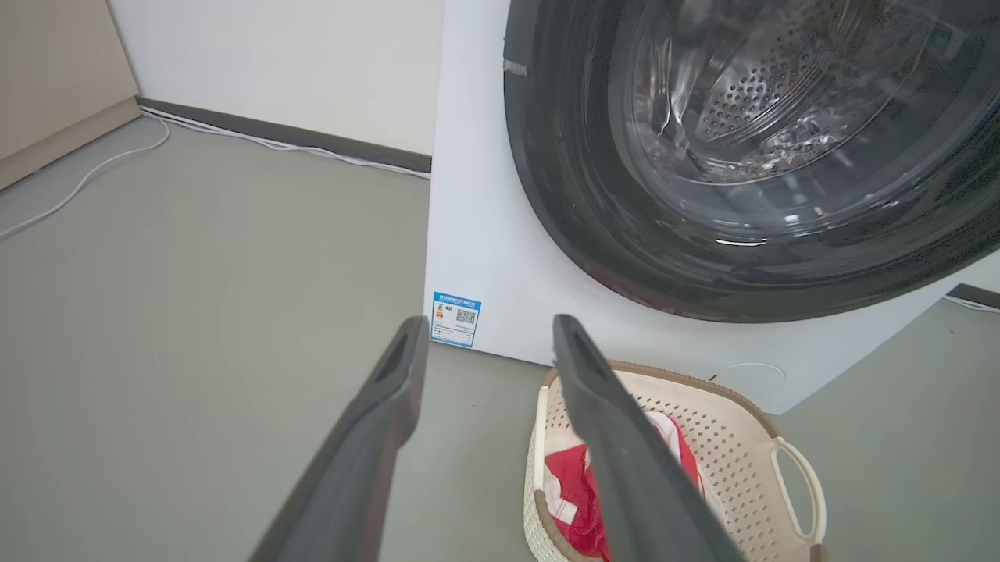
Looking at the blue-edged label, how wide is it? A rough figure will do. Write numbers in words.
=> Seven centimetres.
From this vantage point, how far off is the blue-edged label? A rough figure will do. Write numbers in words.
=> Fifty-five centimetres.
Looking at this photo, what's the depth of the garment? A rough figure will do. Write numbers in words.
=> Forty-five centimetres.
